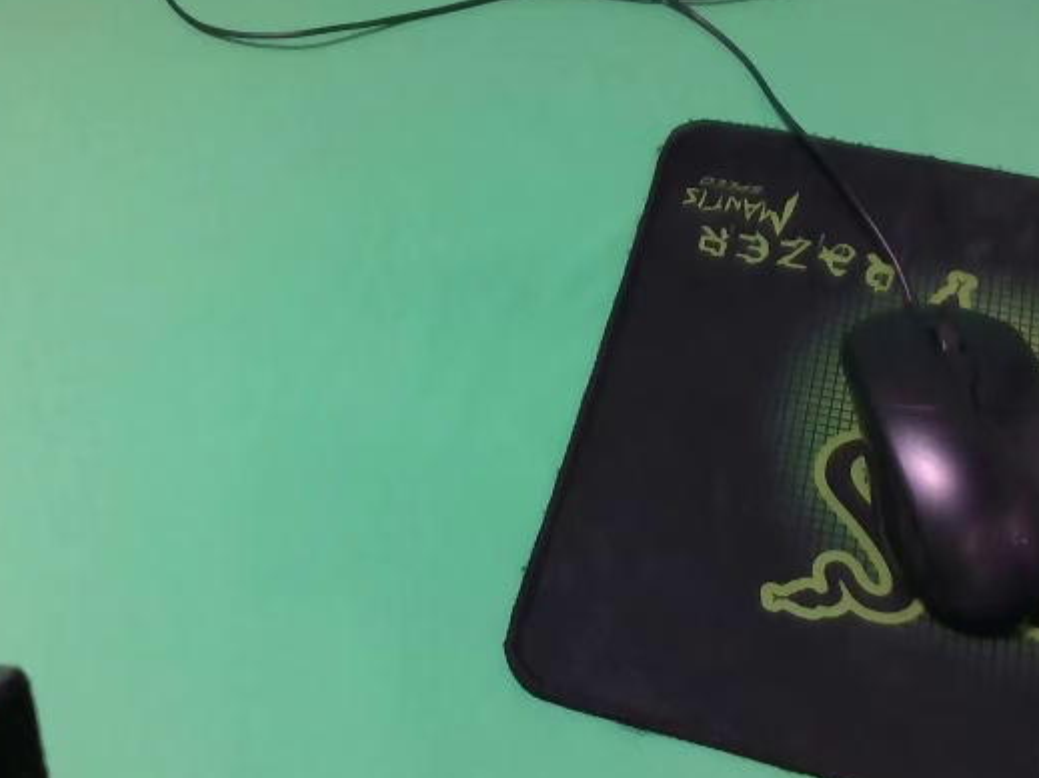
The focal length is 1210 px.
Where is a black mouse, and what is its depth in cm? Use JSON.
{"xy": [961, 469], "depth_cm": 35.9}
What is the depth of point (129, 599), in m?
0.39
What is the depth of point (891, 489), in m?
0.37
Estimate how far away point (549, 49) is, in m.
0.51
